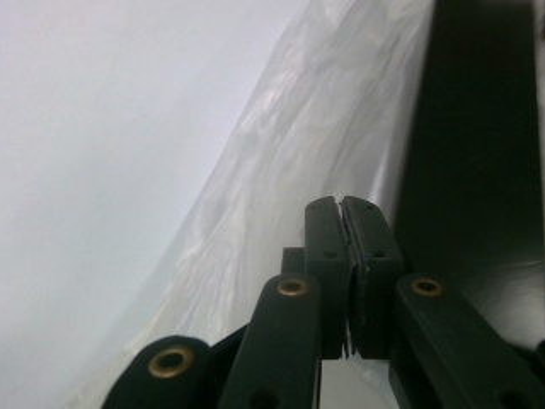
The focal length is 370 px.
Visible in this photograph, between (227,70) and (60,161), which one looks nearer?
(60,161)

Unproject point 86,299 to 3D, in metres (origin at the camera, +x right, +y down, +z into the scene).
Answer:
(-0.079, 0.040, 0.163)

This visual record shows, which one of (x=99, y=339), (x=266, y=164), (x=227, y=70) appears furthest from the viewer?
(x=227, y=70)

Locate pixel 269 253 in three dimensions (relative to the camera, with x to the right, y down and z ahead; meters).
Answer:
(-0.001, 0.022, 0.172)

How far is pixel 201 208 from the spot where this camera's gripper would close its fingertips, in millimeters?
89

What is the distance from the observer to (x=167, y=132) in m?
0.209

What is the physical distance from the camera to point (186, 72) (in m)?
0.233

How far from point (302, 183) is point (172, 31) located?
0.484 ft

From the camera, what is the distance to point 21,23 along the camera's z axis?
0.849ft

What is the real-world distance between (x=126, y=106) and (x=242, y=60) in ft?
0.250

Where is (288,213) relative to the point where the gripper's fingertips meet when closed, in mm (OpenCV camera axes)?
(-11, -3, 70)

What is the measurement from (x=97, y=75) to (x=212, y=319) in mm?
168

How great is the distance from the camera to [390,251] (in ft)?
0.260

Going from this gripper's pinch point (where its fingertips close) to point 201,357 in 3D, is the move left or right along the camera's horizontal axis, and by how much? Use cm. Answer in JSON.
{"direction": "left", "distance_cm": 3.0}

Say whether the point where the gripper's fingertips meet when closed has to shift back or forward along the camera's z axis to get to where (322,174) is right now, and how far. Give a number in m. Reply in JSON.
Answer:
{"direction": "forward", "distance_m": 0.082}

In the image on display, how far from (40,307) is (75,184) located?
0.061 metres

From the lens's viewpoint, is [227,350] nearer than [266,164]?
Yes

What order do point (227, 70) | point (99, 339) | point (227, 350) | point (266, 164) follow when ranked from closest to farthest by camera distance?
point (227, 350) < point (99, 339) < point (266, 164) < point (227, 70)

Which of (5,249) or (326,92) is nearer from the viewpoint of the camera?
(5,249)

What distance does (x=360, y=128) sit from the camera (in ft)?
0.684

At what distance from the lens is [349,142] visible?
0.204m

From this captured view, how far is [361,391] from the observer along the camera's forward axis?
129mm

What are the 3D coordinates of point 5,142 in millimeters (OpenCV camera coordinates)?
(-141, -33, 208)

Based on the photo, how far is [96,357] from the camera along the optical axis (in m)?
0.151

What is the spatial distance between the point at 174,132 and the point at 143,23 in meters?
0.103

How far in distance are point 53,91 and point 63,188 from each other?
7.2cm

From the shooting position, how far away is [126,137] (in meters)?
0.208
